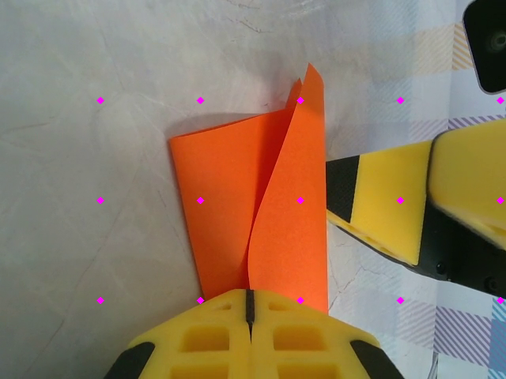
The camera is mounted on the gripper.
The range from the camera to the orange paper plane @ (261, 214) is 99 millimetres.
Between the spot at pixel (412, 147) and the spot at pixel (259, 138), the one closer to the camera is the spot at pixel (259, 138).
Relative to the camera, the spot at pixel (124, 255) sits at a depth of 69 millimetres.
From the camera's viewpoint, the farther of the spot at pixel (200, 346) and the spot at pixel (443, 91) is the spot at pixel (443, 91).
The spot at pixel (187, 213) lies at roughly 81 millimetres from the camera.
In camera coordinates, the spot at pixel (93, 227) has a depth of 63 millimetres.
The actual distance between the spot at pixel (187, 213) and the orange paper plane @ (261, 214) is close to 27 millimetres.
